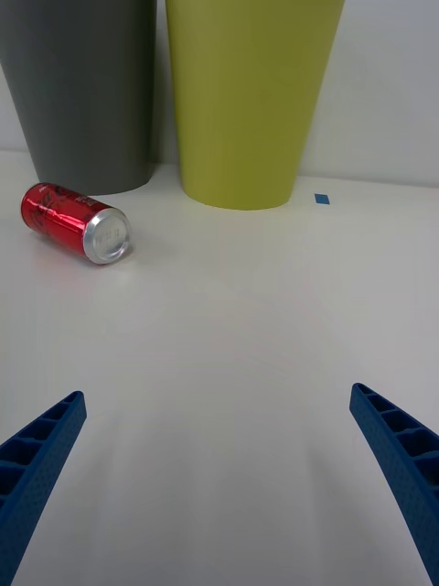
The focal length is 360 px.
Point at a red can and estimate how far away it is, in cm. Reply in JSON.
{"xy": [100, 233], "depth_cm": 30.9}
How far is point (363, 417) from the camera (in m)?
0.13
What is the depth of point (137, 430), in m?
0.20
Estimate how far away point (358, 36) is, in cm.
48.3
